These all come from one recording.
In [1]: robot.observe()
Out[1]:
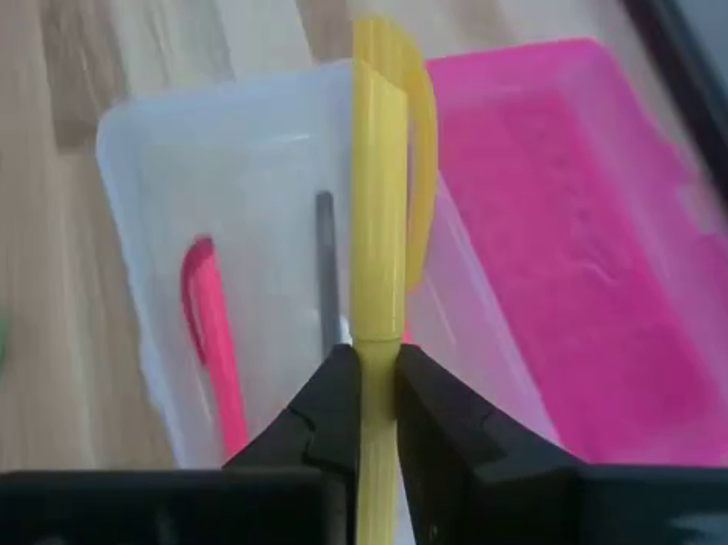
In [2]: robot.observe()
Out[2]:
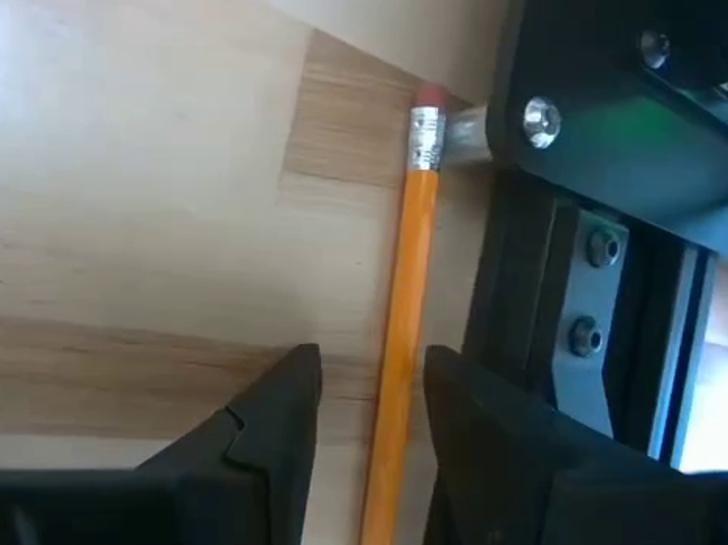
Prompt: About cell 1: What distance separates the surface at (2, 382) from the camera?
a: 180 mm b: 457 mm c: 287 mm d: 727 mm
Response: a

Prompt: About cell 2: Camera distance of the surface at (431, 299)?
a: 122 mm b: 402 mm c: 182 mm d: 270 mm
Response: a

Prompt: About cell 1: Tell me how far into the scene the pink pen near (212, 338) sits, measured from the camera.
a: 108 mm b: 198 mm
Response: b

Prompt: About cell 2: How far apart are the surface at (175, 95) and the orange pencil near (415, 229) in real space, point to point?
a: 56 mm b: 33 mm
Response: a

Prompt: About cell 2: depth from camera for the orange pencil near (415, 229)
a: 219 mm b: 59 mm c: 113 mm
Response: c

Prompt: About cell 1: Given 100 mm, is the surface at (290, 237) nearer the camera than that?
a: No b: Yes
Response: a

